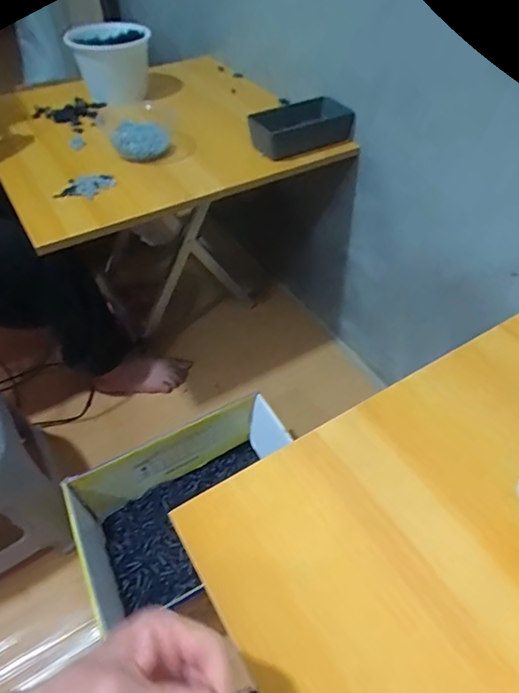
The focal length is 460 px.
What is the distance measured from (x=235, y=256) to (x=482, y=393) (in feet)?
2.91

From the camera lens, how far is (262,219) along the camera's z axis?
1.22 metres

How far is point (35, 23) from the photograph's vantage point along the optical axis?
1859 millimetres

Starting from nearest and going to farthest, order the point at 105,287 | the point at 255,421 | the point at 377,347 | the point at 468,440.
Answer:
the point at 468,440, the point at 255,421, the point at 377,347, the point at 105,287

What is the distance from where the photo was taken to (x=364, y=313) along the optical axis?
1.07 m

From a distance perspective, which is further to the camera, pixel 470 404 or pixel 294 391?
pixel 294 391

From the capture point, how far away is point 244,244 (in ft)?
4.13

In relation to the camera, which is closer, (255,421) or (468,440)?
(468,440)

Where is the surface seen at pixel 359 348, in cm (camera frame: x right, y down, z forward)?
(24.4, 0.4, 113.5)

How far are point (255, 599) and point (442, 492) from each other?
0.19 m

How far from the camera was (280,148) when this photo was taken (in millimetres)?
820

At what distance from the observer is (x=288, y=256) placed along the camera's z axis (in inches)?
52.88

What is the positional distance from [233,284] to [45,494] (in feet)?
2.57

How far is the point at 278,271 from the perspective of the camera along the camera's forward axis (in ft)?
4.53

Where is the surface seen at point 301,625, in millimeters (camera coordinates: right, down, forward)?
(31, 209, 346)

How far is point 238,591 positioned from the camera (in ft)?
1.17

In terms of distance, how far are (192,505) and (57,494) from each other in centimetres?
47.9

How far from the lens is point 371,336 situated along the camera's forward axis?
1085 millimetres

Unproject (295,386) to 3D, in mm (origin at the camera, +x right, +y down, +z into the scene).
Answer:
(91, 101, 1156)

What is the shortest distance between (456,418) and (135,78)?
0.89m

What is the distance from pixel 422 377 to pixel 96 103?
84.7 centimetres

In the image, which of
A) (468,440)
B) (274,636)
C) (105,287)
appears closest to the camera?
(274,636)

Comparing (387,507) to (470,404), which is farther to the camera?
(470,404)
